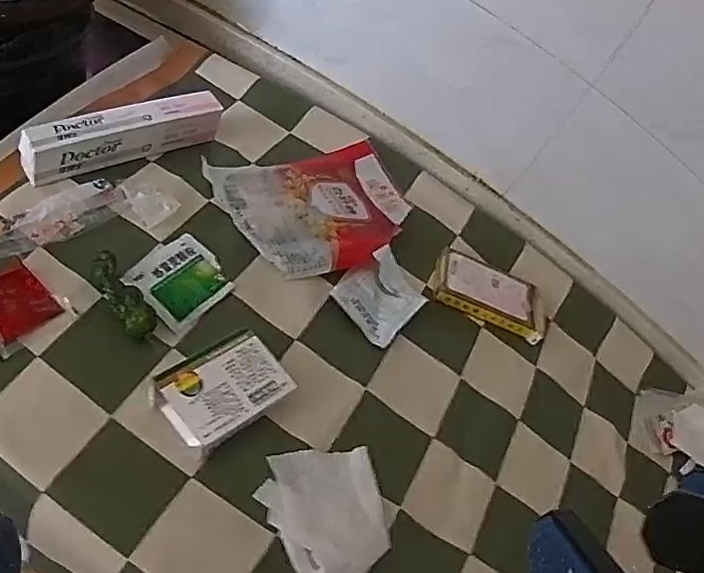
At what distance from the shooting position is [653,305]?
2.440 feet

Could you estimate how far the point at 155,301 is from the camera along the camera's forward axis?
513mm

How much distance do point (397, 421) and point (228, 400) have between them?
0.16 meters

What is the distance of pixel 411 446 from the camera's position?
53.7 centimetres

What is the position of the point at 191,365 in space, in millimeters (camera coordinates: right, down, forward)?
(-125, 62, 469)

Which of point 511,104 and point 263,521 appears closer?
point 263,521

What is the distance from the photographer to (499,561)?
1.648ft

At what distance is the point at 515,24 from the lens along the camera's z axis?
618 mm

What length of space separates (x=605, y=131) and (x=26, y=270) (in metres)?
0.61

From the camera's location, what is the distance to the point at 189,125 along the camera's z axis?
2.031 feet

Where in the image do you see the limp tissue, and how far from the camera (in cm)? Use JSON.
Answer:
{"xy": [329, 525], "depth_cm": 44.8}

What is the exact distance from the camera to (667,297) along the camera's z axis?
726 mm

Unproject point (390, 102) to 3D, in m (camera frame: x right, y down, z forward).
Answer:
(0.051, -0.228, 0.744)

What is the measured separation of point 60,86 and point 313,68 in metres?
0.31

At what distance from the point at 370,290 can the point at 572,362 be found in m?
0.27

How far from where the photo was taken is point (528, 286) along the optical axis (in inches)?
27.92

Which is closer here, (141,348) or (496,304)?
(141,348)

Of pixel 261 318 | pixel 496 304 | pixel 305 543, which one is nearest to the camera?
pixel 305 543
